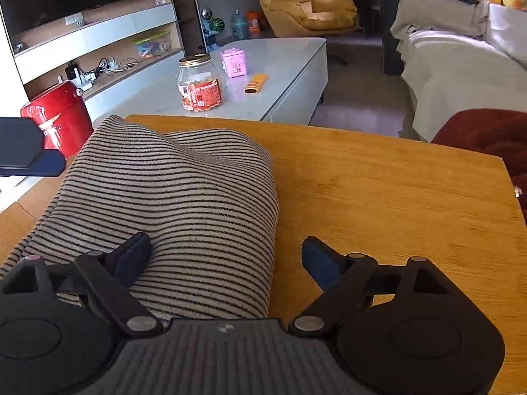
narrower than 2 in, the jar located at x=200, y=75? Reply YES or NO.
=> NO
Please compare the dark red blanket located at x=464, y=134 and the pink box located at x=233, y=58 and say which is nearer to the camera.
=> The dark red blanket is closer.
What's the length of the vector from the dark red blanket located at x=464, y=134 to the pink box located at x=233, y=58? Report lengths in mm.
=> Just about 736 mm.
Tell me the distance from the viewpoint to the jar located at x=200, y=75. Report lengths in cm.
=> That's 69.2 cm.
